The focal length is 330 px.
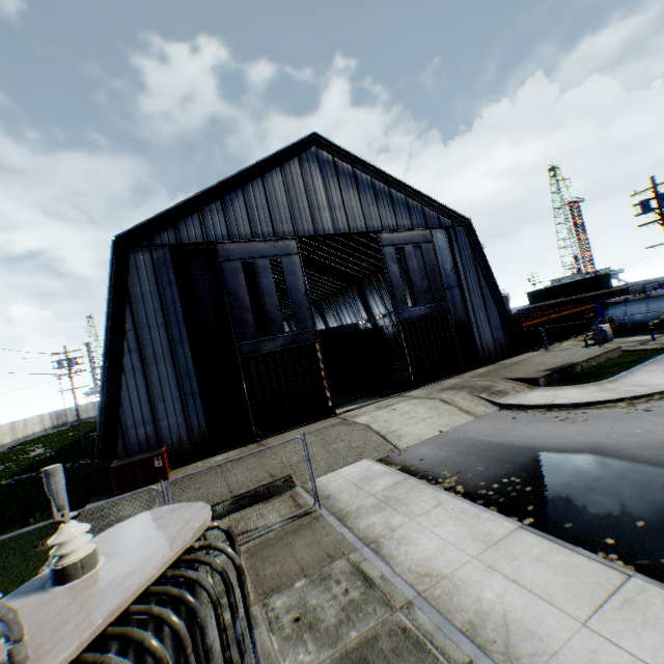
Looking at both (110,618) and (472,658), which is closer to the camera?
(110,618)

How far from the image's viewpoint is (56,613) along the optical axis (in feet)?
8.41

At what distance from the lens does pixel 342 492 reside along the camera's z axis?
10211mm

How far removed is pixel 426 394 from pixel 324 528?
39.5ft

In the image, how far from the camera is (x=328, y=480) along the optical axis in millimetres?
11305

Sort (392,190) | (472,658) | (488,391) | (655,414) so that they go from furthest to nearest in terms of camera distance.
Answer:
(392,190) > (488,391) > (655,414) > (472,658)

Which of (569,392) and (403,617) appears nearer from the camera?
(403,617)

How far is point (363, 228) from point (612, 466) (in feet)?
56.4

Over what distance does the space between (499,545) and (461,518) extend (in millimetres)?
1171

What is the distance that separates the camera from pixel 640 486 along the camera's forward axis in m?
7.61

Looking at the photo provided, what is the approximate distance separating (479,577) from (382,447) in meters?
7.75

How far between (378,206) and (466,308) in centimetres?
961

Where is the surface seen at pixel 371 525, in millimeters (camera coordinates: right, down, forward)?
(972, 4708, 8078)

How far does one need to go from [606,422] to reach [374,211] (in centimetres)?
1672

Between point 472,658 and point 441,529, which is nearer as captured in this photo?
point 472,658

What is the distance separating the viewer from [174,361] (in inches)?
629

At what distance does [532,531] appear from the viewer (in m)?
6.61

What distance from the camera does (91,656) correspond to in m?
2.27

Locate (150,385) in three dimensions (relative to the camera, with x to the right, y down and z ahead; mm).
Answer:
(-8414, 2483, 15430)

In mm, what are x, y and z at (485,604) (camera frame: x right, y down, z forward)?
(2407, 4284, 5223)

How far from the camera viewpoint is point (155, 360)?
15633 mm

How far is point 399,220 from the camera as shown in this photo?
74.8 feet

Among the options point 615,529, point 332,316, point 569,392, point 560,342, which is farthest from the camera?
point 332,316
